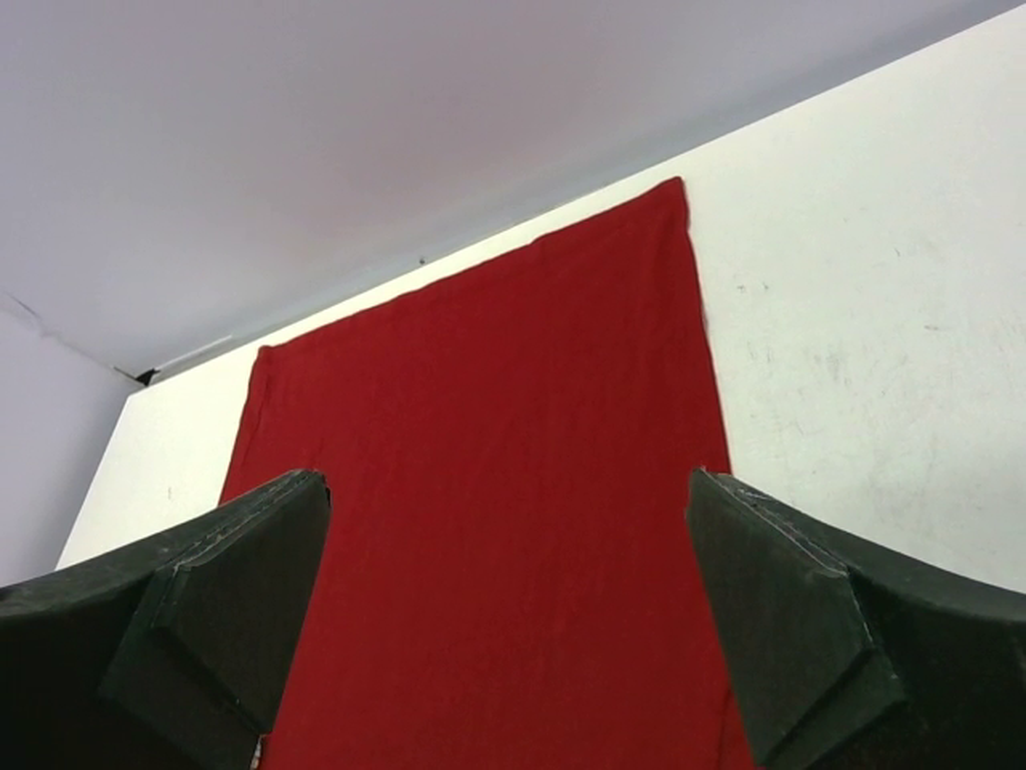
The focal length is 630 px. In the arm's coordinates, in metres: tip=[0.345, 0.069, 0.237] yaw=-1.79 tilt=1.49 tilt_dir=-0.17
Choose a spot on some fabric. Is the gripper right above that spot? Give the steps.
Fabric: pixel (507, 424)
Spot straight below the gripper: (742, 652)
Gap right in the image ~ -0.141 m
Gap up in the image ~ 0.181 m
Image right, in the arm's axes = (cos(yaw), sin(yaw)) = (cos(-1.79), sin(-1.79)) = (-0.217, -0.976)
Image up, in the arm's axes = (-sin(yaw), cos(yaw)) = (0.976, -0.217)
Move = gap right * image right + gap up * image up = -0.141 * (-0.217, -0.976) + 0.181 * (0.976, -0.217) = (0.207, 0.098) m
New position = tip + move = (0.345, 0.069) + (0.207, 0.098) = (0.552, 0.167) m
Length of the move = sqrt(0.207**2 + 0.098**2) = 0.229 m
Lined up (within 0.02 m)? 0.229 >= 0.02, so no
